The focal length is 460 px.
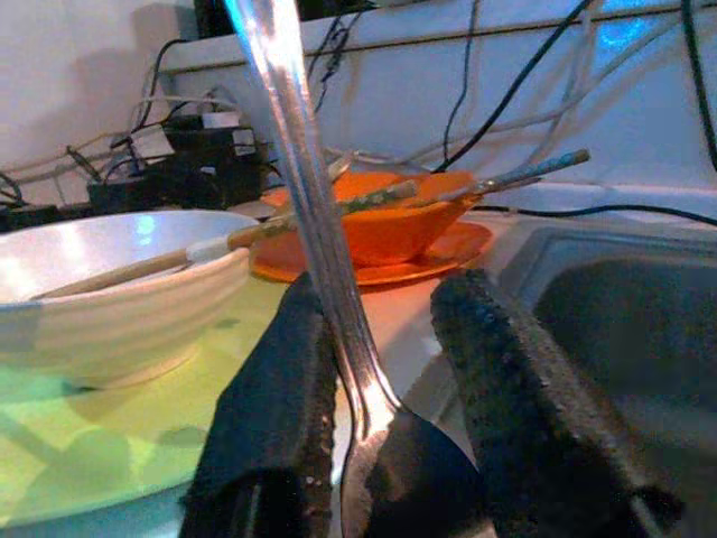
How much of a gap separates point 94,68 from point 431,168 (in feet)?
1.627

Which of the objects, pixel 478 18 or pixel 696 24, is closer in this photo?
pixel 696 24

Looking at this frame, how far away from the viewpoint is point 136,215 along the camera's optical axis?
0.267 metres

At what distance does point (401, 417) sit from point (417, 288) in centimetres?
23.2

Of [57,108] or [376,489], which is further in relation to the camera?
[57,108]

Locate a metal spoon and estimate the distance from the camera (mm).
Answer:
[326, 259], 81 mm

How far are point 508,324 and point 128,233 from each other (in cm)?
24.9

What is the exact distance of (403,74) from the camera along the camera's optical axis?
518 mm

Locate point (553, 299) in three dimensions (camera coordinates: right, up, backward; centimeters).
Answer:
(14.1, -2.5, -32.0)

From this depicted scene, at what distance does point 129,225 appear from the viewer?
0.264 meters

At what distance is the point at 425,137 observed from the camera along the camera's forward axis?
0.527m

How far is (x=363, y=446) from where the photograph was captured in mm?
84

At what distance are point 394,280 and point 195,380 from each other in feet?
0.508

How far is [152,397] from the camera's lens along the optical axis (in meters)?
0.191

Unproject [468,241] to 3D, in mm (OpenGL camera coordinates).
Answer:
(94, 19, -379)

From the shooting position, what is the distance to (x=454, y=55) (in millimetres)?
479

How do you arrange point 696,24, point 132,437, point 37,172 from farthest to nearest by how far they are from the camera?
point 37,172 > point 696,24 > point 132,437

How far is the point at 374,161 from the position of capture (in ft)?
1.861
